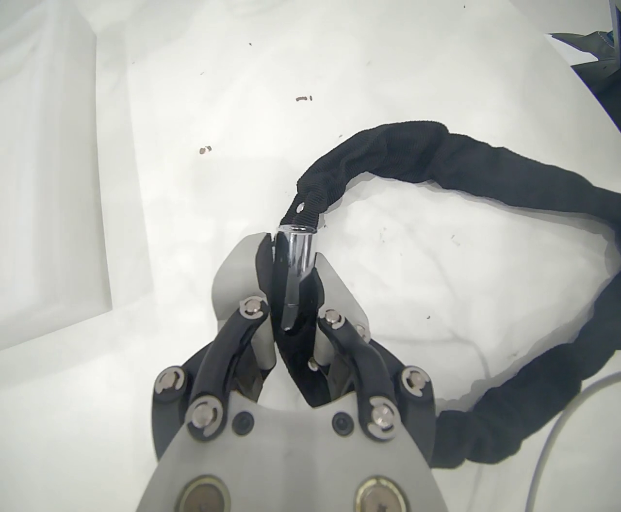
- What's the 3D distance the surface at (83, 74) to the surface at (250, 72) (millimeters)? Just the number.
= 156
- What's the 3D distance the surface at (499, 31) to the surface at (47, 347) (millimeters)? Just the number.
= 387
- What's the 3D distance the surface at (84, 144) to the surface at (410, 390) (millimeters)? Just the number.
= 256
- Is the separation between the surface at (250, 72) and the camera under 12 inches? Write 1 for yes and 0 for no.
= 1
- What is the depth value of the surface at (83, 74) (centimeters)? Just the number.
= 18.2
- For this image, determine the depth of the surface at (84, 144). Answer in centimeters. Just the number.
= 16.7
